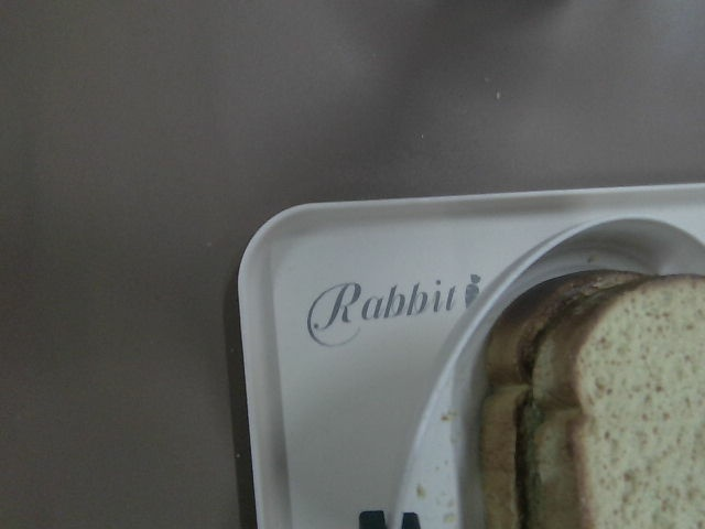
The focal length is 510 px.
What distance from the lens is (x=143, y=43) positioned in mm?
224

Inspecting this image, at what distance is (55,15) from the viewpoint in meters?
0.216

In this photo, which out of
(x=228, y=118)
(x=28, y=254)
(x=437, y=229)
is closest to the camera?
(x=28, y=254)

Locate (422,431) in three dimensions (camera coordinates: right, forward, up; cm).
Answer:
(2.2, 16.4, -5.3)

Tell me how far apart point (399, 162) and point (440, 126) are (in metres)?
0.030

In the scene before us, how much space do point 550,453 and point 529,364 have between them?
0.089ft

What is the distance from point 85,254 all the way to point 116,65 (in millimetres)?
83

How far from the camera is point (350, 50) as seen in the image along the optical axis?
0.816ft

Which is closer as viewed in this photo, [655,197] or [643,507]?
[643,507]

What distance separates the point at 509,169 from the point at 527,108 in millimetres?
36

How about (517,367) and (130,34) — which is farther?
(130,34)

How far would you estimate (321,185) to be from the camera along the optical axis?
9.44 inches

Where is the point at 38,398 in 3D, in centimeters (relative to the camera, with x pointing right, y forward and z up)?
(-12.6, 20.4, -5.2)

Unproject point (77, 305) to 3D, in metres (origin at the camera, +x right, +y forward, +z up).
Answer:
(-0.113, 0.210, -0.016)

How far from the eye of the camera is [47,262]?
208 mm

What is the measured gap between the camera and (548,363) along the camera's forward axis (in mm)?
157

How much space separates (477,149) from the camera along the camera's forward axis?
0.262 m

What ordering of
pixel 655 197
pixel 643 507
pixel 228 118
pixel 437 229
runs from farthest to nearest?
pixel 655 197 > pixel 437 229 > pixel 228 118 > pixel 643 507

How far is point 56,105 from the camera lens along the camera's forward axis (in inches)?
8.41

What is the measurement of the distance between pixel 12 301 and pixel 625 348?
22.4 cm

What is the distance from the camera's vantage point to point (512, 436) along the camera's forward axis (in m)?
0.165

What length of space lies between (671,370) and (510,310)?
51 millimetres

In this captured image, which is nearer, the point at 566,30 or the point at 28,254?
the point at 28,254
